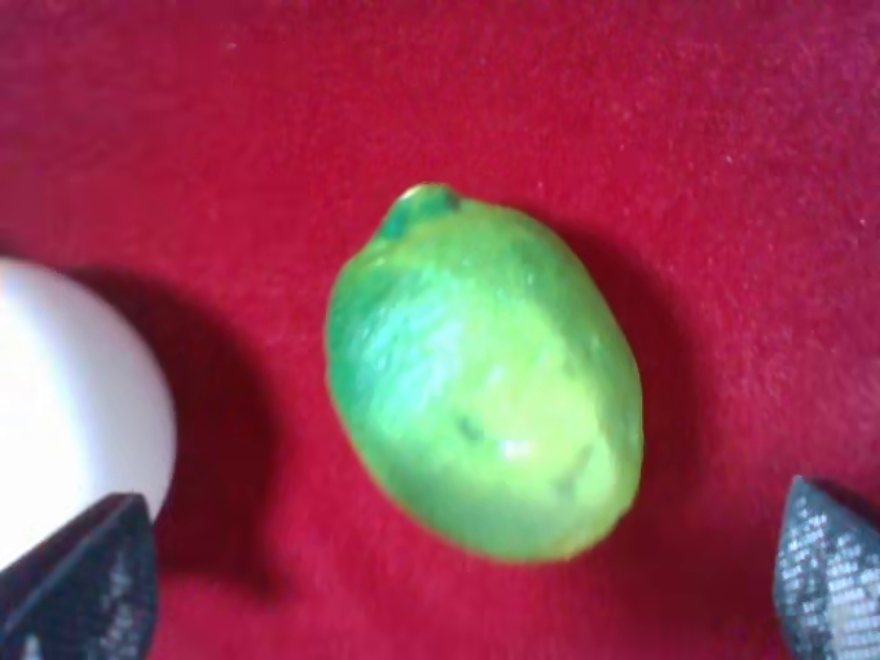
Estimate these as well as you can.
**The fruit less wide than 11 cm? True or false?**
true

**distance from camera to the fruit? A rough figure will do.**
around 15 cm

